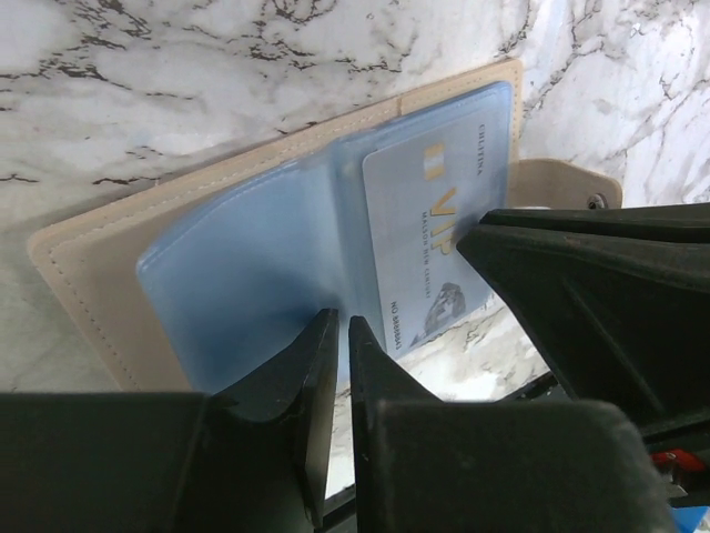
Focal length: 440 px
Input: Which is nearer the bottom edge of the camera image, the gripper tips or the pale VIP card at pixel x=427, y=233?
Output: The gripper tips.
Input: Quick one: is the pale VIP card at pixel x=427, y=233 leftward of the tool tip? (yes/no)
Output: No.
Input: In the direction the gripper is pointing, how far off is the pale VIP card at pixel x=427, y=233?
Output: 0.028 meters.
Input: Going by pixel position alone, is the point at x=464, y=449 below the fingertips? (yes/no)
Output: Yes.
